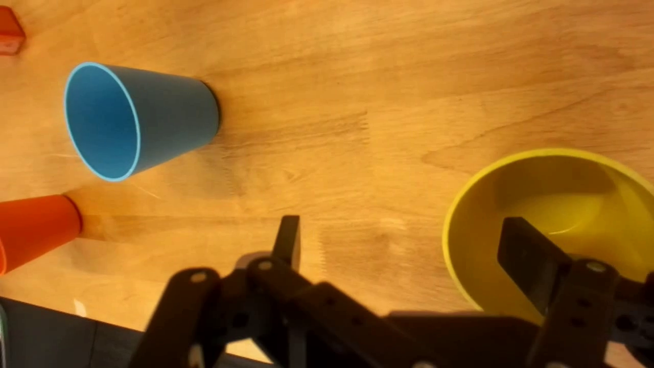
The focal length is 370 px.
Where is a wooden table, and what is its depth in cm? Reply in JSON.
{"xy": [317, 76], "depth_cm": 25.7}
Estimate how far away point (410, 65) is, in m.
0.226
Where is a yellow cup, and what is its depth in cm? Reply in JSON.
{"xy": [554, 191], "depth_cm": 20.5}
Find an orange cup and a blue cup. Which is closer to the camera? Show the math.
Orange cup: pixel (41, 227), depth ≈ 40.4 cm
Blue cup: pixel (171, 115), depth ≈ 25.4 cm
Depths: 25.4 < 40.4
Answer: blue cup
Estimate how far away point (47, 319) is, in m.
1.642
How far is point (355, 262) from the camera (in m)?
0.282
